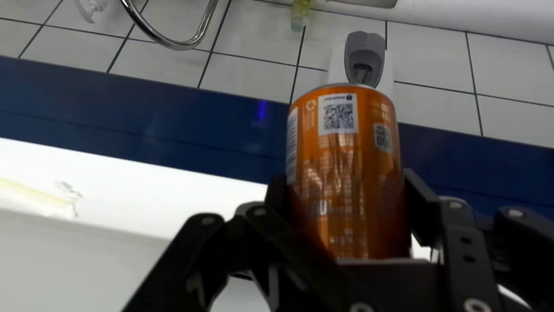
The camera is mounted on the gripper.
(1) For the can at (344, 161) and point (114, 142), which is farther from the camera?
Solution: point (114, 142)
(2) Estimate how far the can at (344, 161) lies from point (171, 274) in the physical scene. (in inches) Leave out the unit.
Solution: 3.1
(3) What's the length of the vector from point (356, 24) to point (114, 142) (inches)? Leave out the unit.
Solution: 28.9
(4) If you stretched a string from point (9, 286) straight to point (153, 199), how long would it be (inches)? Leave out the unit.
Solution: 13.7
